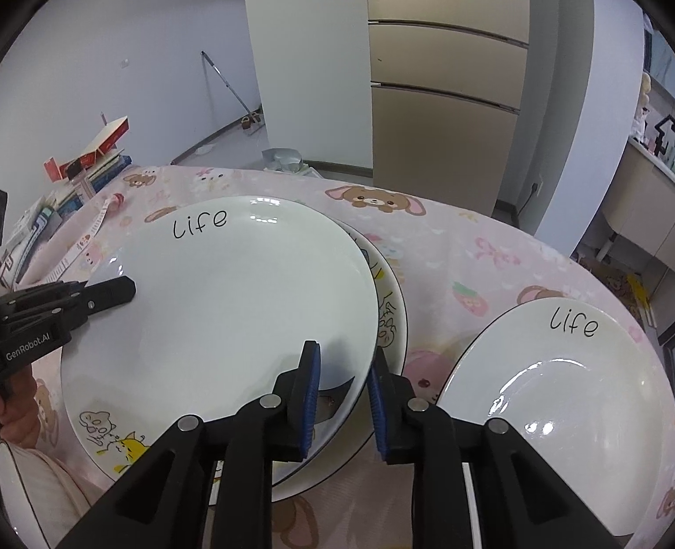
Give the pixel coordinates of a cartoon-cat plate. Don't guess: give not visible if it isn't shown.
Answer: (387, 305)
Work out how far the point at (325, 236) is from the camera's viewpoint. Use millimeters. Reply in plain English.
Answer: 165 mm or so.
